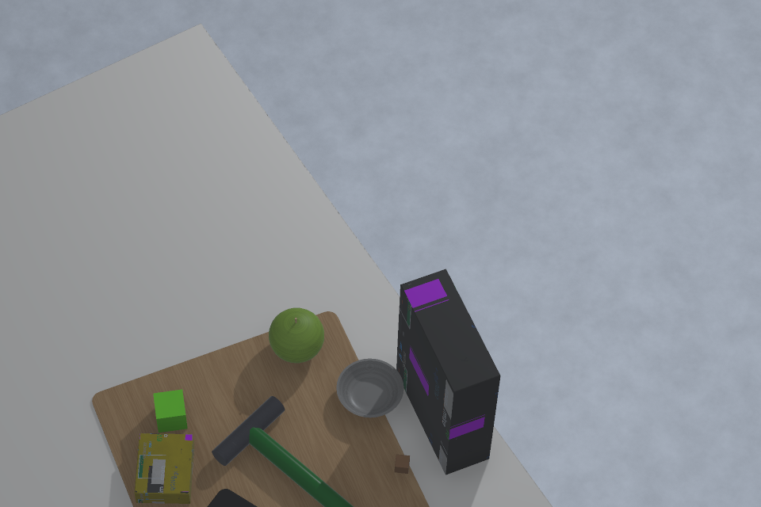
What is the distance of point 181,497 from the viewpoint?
2590 millimetres

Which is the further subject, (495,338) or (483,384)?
(495,338)

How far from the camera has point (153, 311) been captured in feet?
9.074

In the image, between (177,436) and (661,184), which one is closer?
(177,436)

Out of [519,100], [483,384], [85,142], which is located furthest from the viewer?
[519,100]

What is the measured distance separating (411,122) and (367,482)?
1529 mm

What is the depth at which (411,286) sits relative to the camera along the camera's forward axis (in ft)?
8.300

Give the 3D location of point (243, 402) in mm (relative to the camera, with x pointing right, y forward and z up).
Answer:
(-182, 2689, -198)

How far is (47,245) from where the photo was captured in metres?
2.821

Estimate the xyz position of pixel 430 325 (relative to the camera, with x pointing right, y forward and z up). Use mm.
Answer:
(62, 2499, -90)

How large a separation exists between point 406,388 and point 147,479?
365 mm

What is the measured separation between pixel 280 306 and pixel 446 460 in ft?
1.120

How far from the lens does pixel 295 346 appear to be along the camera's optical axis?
2.672 m

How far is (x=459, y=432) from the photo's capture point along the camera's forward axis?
2.549m

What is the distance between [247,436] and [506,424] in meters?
1.123

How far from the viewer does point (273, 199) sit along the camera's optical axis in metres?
2.870

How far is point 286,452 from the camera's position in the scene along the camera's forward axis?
8.607 feet
